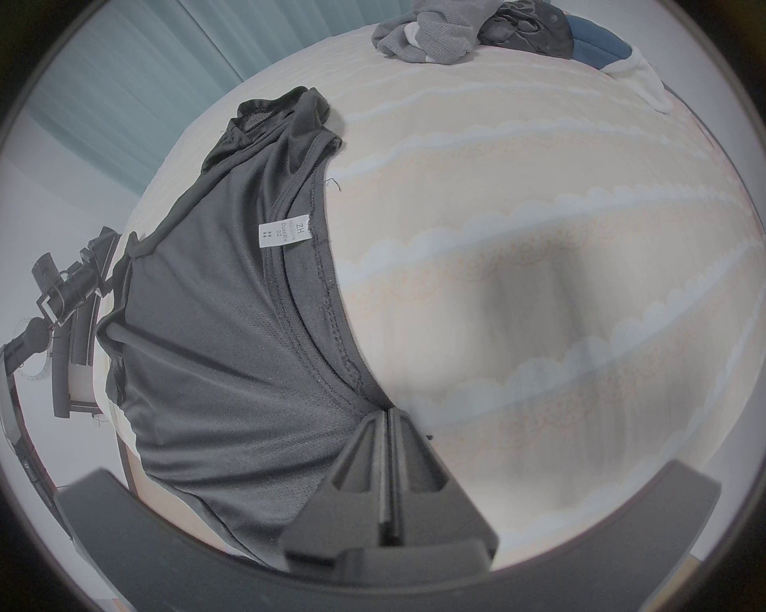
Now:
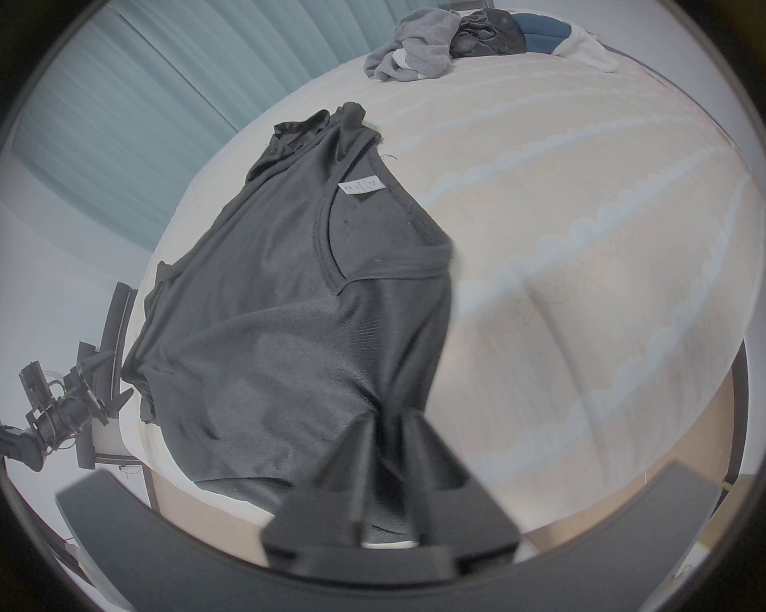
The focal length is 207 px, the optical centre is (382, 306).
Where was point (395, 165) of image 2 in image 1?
[336, 200]
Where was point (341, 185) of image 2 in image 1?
[261, 228]
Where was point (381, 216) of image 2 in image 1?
[294, 285]
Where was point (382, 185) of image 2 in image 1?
[308, 235]
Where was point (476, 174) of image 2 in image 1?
[427, 248]
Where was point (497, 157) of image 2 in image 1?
[469, 222]
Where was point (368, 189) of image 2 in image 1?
[290, 239]
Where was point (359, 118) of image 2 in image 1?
[314, 119]
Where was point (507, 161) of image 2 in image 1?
[481, 234]
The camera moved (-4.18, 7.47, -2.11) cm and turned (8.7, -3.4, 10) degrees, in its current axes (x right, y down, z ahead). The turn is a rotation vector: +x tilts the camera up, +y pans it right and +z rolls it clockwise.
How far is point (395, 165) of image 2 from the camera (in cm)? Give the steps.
In image 1: (336, 200)
Lens distortion: too large to triangulate
Depth ≈ 15.2 cm
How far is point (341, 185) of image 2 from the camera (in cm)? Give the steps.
In image 1: (261, 228)
Lens distortion: too large to triangulate
Depth ≈ 14.5 cm
